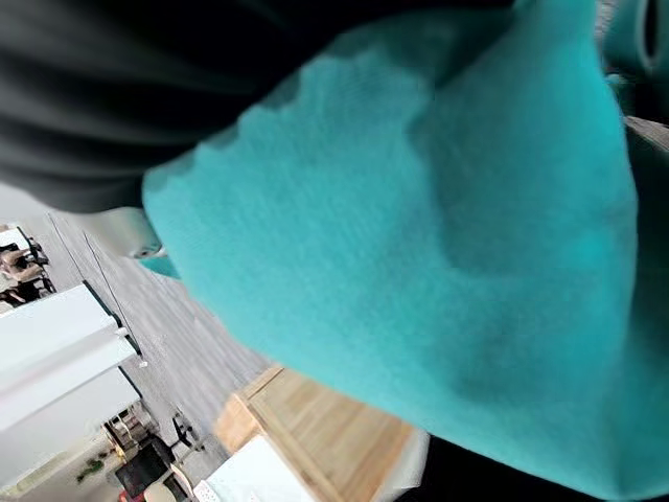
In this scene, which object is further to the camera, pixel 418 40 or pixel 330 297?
pixel 330 297

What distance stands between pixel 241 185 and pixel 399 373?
2.32 inches

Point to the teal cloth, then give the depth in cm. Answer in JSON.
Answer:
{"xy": [418, 240], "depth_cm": 7.0}

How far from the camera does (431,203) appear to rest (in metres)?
0.068

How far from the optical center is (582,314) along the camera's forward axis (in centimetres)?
7.3

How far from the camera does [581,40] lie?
2.35 inches

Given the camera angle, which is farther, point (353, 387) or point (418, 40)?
point (353, 387)

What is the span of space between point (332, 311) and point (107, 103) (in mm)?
59

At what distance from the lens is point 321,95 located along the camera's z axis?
0.062 meters

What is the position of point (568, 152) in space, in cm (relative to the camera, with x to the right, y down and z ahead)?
(5.1, -2.3, 6.5)

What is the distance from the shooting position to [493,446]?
0.241ft

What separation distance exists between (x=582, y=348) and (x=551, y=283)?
0.062ft

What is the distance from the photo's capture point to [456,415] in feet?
0.244

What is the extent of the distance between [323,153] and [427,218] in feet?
0.086

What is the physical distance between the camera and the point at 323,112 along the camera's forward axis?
0.208ft

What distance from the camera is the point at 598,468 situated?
7.7 centimetres

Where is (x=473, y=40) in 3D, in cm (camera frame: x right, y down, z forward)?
(2.9, -4.4, 6.2)
